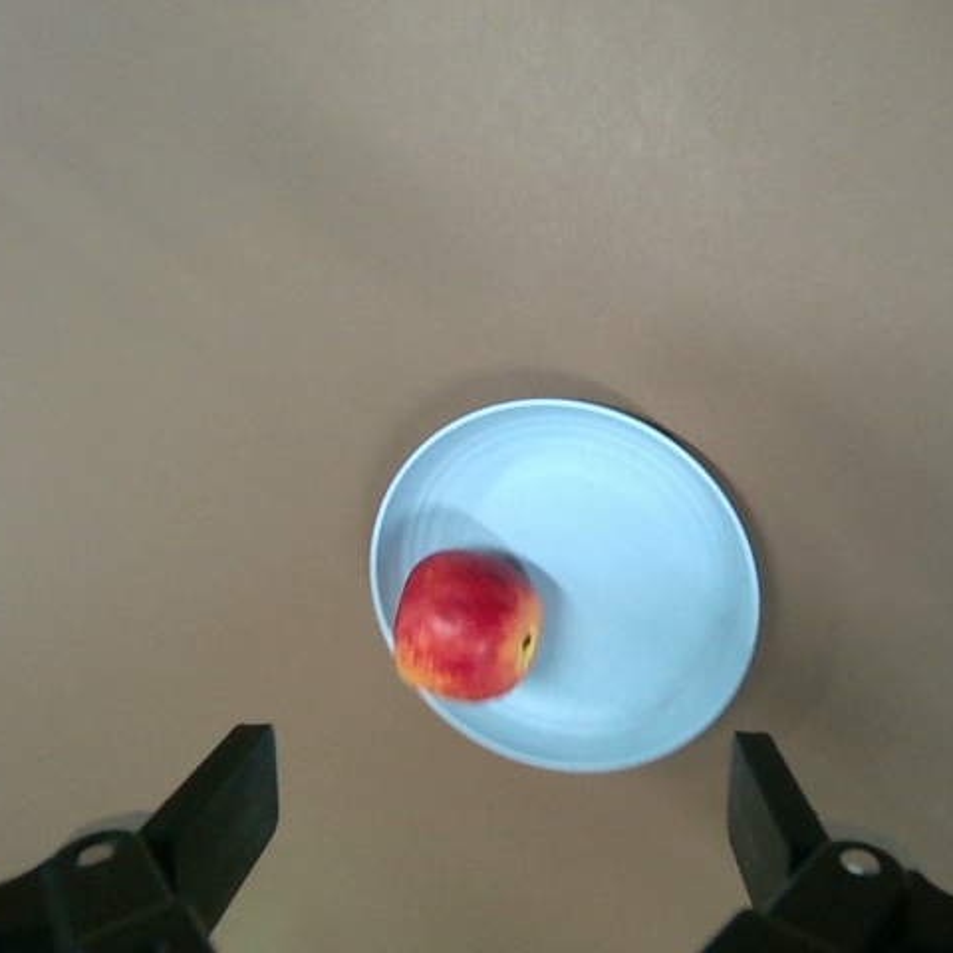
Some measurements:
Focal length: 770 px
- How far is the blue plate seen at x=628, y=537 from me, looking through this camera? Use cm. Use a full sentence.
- From the viewpoint of this photo, the blue plate seen at x=628, y=537 is 38.5 cm away.
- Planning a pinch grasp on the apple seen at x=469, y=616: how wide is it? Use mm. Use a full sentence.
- A grasp on the apple seen at x=469, y=616 requires a jaw opening of about 70 mm.
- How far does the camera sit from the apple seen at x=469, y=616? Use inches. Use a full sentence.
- Seen from the camera, the apple seen at x=469, y=616 lies at a depth of 13.8 in.
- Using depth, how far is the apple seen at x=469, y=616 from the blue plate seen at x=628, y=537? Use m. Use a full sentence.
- Between the apple seen at x=469, y=616 and the blue plate seen at x=628, y=537, the distance is 0.089 m.
